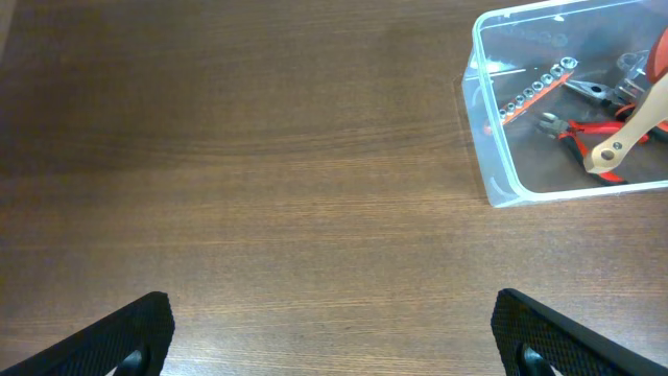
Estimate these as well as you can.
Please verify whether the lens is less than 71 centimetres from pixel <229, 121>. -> Yep.
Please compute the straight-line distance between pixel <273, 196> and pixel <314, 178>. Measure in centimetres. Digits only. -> 5.3
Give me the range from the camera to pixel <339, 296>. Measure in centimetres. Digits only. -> 36.4
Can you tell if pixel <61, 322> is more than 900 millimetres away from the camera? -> Nope.
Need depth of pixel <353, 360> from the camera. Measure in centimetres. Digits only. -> 34.6
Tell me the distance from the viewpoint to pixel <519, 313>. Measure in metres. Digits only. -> 0.083
